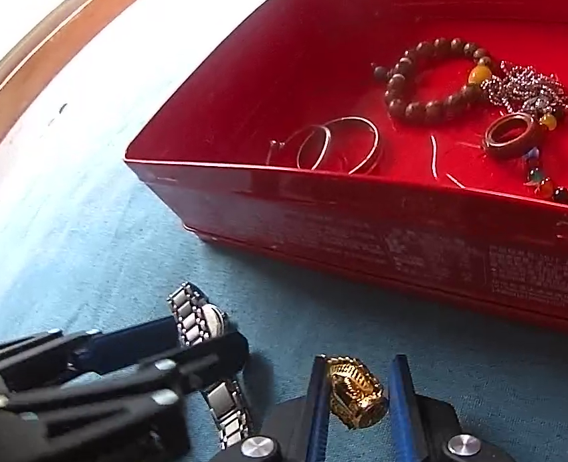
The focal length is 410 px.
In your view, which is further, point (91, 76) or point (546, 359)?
point (91, 76)

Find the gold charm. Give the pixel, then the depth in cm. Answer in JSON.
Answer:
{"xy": [356, 393], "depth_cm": 11.4}

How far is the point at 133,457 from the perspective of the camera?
3.55 inches

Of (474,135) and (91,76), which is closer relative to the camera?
(474,135)

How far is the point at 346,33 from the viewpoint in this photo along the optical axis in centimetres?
30.3

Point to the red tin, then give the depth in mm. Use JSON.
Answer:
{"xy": [493, 261], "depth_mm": 106}

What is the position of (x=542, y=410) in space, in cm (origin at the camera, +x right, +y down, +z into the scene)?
(8.4, 5.9, 10.6)

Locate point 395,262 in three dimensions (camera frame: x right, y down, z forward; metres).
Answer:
(0.038, 0.011, 0.139)

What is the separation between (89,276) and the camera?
0.28 m

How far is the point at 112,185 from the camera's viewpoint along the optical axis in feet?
1.13

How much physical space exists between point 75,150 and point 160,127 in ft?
1.08

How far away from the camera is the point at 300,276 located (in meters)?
0.19

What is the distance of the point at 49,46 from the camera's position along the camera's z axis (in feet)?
3.99

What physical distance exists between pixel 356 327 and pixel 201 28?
1.670 feet

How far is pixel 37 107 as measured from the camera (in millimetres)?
1220

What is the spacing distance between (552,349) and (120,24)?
1.74 metres

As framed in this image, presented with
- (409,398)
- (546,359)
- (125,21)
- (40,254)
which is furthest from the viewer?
(125,21)

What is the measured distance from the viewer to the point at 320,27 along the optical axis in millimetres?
293

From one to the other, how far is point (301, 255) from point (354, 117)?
96mm
